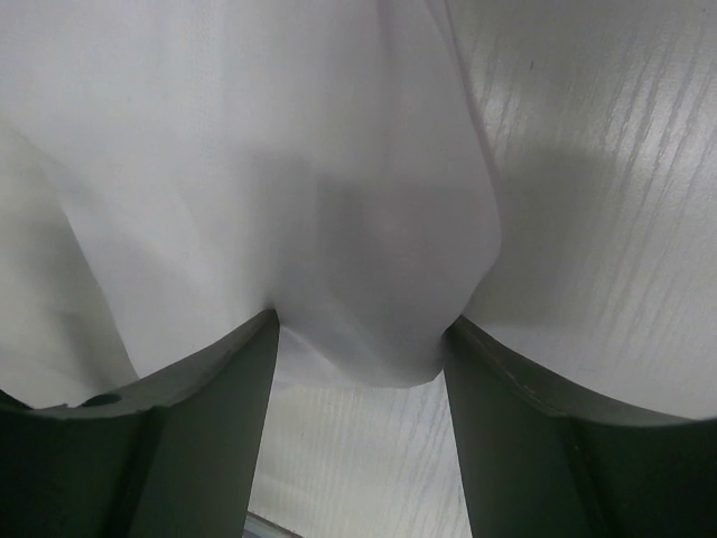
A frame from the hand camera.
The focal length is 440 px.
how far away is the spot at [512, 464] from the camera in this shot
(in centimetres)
8.1cm
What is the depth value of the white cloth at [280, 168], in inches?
5.7in
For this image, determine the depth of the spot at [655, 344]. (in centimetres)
13.6cm
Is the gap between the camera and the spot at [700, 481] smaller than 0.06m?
Yep
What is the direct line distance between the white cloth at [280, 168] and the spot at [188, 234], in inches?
2.1in
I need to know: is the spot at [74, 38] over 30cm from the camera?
Nope
